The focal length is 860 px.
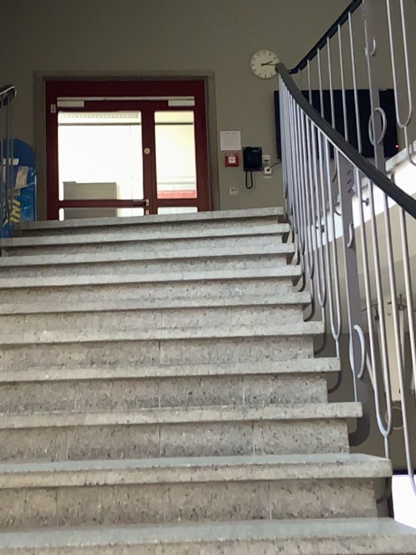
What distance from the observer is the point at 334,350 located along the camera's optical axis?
3.36 m

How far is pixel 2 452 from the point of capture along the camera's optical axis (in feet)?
8.97

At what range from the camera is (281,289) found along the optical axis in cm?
403

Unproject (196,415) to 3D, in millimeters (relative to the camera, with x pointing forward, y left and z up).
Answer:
(2862, 38, -458)

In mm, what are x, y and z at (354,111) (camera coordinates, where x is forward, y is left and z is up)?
(4545, -758, 861)

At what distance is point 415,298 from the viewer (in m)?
2.34

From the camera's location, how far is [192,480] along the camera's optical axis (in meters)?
2.50

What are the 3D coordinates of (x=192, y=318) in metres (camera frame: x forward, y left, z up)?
(3.70, 0.07, -0.18)

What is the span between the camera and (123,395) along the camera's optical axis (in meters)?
3.00

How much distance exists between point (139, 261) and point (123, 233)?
1.61 ft

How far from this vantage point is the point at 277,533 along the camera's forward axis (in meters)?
2.22

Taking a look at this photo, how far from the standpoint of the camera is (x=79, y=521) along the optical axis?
2.43m

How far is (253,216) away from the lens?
16.5 ft
